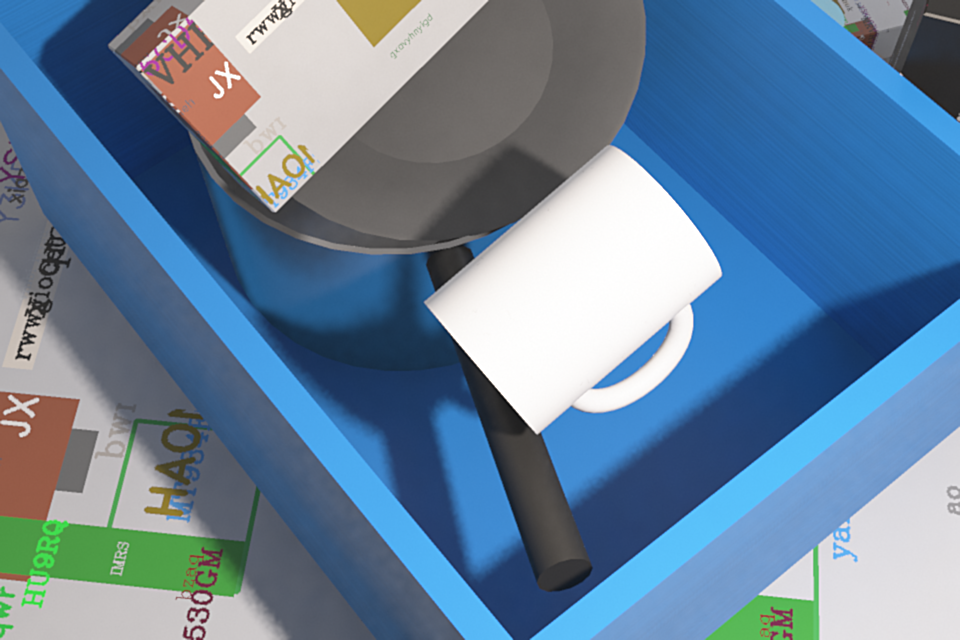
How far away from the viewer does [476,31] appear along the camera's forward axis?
67.7cm

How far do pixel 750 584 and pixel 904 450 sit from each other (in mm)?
95

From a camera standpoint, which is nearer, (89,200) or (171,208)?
(89,200)

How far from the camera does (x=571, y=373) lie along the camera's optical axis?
52.6 cm

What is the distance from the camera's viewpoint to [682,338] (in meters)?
0.584

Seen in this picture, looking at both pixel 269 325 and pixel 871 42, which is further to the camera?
pixel 871 42

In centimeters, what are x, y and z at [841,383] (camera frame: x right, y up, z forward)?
(18.4, -3.2, 73.0)

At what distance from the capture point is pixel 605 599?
0.499m

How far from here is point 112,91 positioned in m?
0.733

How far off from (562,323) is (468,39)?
0.210m

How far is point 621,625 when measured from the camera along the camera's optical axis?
511mm

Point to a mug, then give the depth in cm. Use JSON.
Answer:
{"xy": [581, 292], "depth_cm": 51.8}

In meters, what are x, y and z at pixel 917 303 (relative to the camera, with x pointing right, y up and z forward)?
(0.207, 0.008, 0.679)

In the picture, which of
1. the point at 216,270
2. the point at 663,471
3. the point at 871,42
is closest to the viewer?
the point at 663,471

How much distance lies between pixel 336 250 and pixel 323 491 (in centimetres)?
12.4

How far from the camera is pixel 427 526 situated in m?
0.691

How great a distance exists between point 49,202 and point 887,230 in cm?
41.6

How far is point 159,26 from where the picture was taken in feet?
1.914
